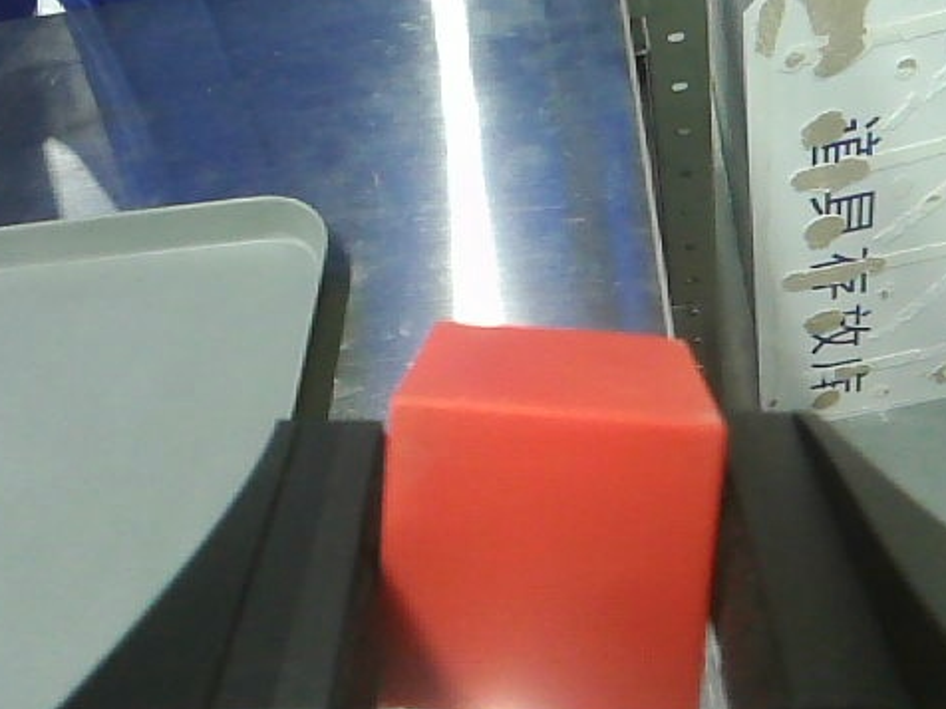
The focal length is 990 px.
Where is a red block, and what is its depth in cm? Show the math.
Position in the image: (555, 457)
Opposite edges: (384, 509), (714, 537)
Size in the image = √((714 - 384)² + (537 - 509)²) = 331 px
Real size ≈ 3.2 cm
Distance from the camera = focal length · real size / size in the image = 990 · 3.2 / 331 = 9.6 cm
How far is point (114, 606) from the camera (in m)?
0.31
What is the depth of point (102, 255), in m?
0.41
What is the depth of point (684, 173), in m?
0.91
